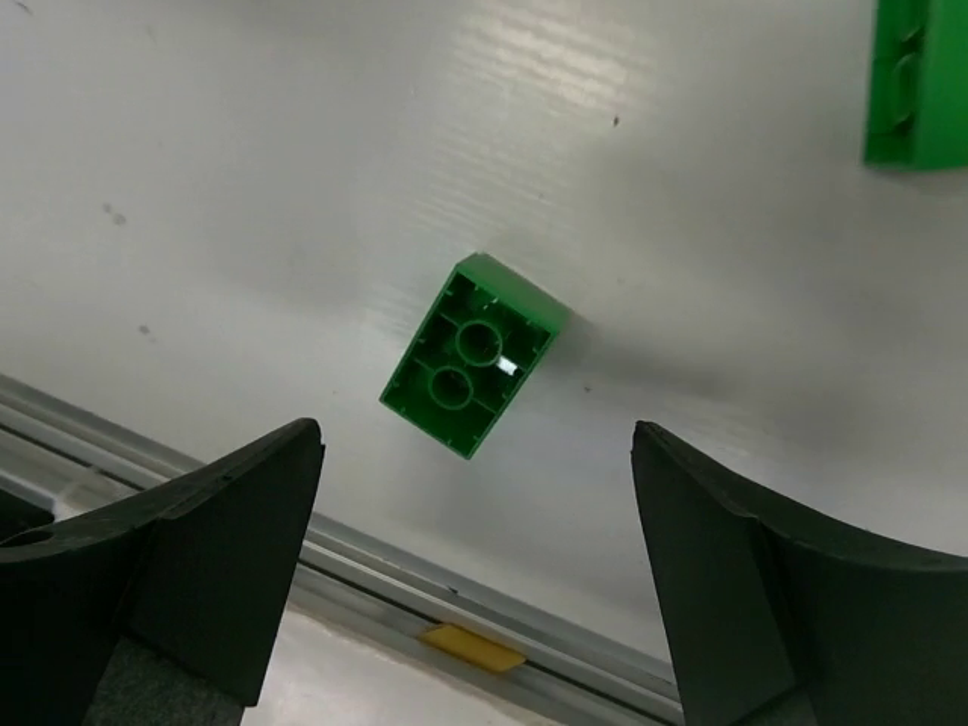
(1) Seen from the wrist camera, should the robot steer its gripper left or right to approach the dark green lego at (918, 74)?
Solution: right
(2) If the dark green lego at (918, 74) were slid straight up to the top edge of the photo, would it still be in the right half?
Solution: yes
